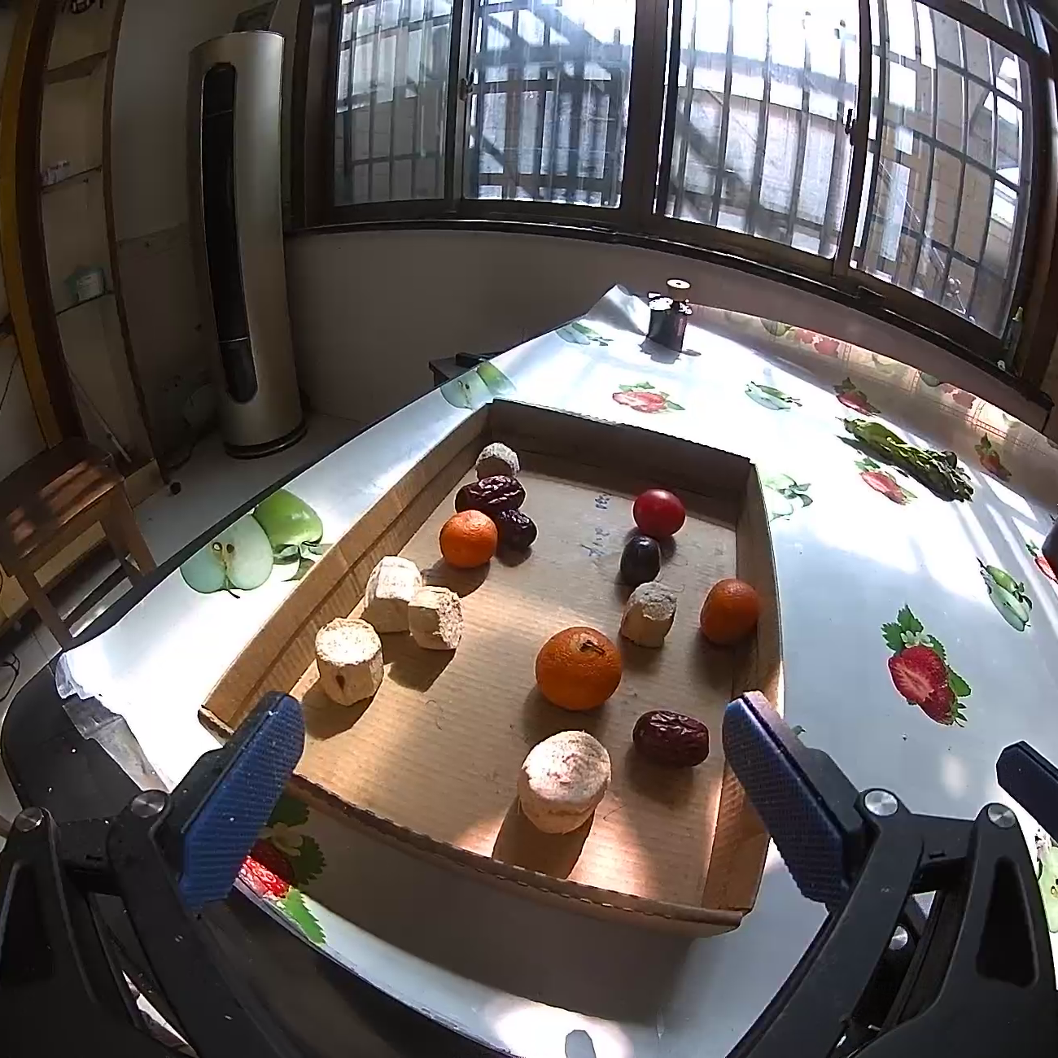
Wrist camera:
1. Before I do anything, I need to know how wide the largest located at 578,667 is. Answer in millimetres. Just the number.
35
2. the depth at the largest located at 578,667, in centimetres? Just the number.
18.9
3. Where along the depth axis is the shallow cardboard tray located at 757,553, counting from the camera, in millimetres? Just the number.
260
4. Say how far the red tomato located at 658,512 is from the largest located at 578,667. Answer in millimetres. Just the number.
131
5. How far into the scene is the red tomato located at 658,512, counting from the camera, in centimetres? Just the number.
28.4
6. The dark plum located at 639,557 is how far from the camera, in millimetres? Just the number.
255
